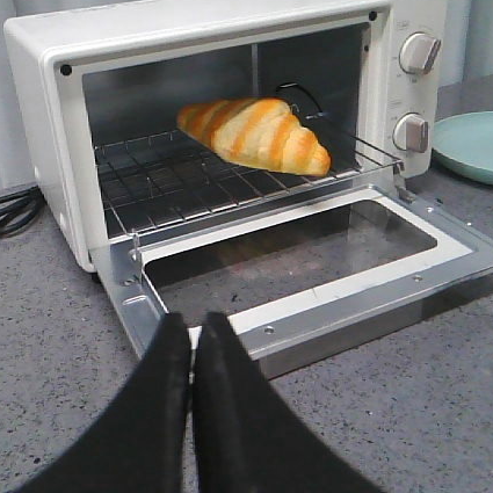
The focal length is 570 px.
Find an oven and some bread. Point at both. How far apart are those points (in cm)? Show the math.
Oven: at (317, 266), depth ≈ 48.5 cm
Bread: at (251, 132), depth ≈ 47.4 cm
Gap across the image ≈ 12.6 cm
Depth gap = 48.5 - 47.4 = 1.1 cm
Distance = √(gap across the image² + depth gap²) = √(12.6² + 1.1²) = 12.6 cm
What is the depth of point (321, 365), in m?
0.38
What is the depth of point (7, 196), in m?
0.63
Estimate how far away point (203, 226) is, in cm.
48.0
